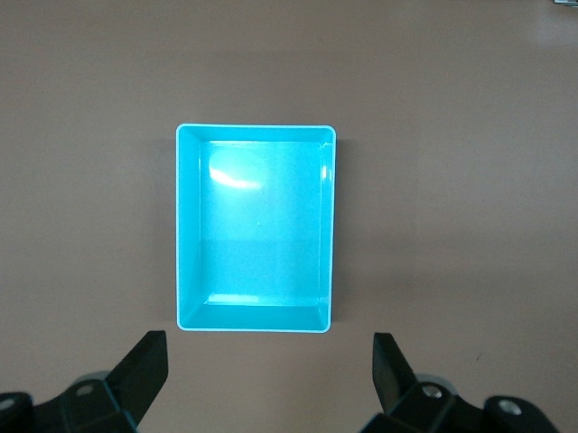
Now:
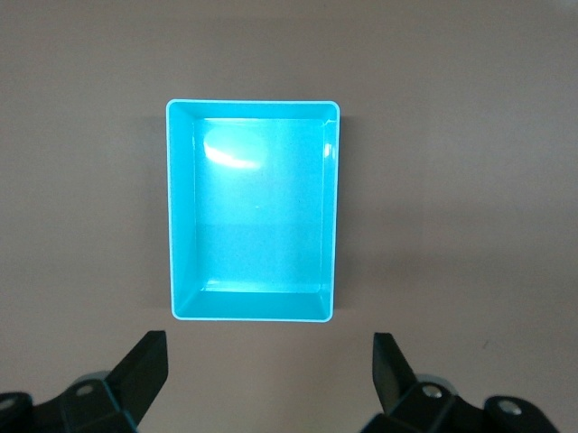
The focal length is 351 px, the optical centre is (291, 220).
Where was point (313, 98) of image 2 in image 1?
[312, 123]
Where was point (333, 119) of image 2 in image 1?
[330, 142]
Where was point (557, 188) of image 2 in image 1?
[541, 207]
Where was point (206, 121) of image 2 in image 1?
[211, 143]
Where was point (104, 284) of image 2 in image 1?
[111, 297]
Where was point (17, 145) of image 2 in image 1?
[35, 165]
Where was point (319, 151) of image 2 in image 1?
[317, 172]
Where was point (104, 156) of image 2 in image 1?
[115, 176]
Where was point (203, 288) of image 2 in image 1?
[207, 301]
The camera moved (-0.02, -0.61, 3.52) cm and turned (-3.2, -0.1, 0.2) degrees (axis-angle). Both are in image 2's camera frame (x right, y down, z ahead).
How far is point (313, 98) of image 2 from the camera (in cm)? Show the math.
Match in image 1: (312, 123)
Lens distortion: small
Without the rotation = (312, 123) rotated by (3.2, 0.1, -0.2) degrees = (313, 101)
Parallax in y = 101 - 98 = 3 px, too small to triangulate
Estimated depth ≈ 57.7 cm
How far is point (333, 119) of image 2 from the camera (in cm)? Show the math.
Match in image 1: (330, 142)
Lens distortion: small
Without the rotation = (330, 142) rotated by (3.2, 0.1, -0.2) degrees = (331, 121)
Parallax in x = 331 - 333 = -2 px, too small to triangulate
Estimated depth ≈ 51.4 cm
